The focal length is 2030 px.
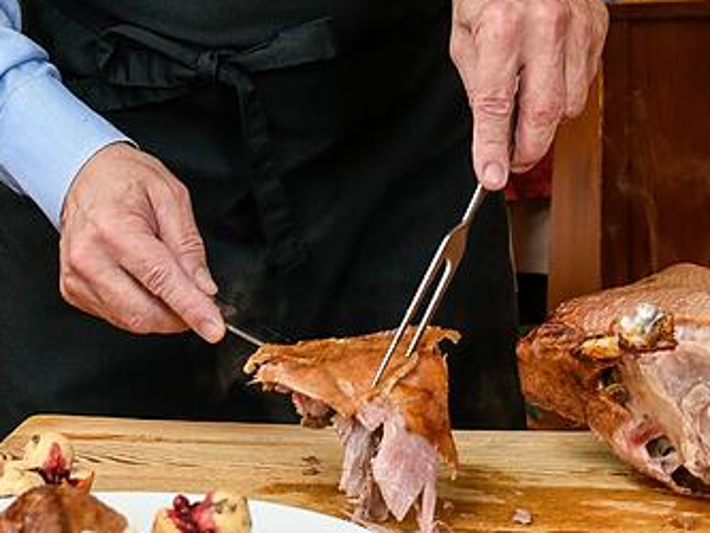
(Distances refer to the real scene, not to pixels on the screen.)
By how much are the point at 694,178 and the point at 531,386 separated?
2.01 metres

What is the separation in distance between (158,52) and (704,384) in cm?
59

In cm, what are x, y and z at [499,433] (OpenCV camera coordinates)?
(10, 12, 145)

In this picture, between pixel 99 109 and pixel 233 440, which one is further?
pixel 99 109

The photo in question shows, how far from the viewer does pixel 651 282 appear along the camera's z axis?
1.46 m

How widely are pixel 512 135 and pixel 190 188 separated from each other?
0.43 metres

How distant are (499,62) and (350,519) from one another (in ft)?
1.03

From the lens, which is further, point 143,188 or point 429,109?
point 429,109

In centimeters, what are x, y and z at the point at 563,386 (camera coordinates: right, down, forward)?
(15, 9, 144)

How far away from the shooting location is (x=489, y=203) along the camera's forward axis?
1804mm

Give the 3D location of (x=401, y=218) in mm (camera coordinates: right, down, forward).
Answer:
(41, -42, 1780)

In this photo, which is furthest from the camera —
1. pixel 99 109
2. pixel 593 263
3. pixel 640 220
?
pixel 640 220

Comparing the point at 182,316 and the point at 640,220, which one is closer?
the point at 182,316

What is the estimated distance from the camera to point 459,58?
1.37 meters

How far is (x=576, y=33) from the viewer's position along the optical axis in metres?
1.40

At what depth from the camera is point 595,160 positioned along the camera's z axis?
3.26m

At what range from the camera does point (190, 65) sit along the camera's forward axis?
5.55 feet

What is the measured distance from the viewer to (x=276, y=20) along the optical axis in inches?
67.6

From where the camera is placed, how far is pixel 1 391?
5.83ft

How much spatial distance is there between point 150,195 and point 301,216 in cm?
40

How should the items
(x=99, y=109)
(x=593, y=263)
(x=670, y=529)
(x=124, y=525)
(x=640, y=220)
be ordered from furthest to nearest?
1. (x=640, y=220)
2. (x=593, y=263)
3. (x=99, y=109)
4. (x=670, y=529)
5. (x=124, y=525)

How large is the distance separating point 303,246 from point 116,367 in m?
0.19

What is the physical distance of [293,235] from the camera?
1.73 metres
